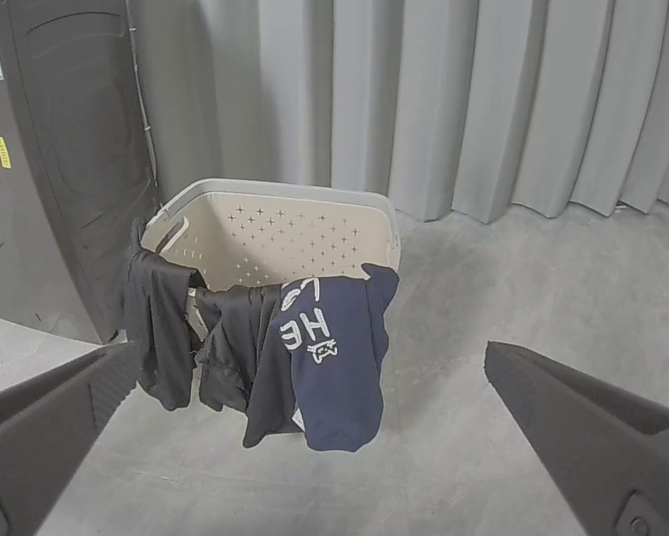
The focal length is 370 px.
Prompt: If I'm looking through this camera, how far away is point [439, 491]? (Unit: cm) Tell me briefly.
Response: About 58.9 centimeters from the camera.

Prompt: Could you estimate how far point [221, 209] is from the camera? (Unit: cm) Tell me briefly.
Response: Around 69.2 centimeters.

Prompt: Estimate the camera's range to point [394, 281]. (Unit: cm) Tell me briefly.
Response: 44.6 centimeters from the camera.

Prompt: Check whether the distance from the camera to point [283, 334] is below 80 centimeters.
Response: Yes.

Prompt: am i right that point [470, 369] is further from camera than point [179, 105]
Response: No.

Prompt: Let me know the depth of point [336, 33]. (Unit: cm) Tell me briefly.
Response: 84.4 centimeters or so.

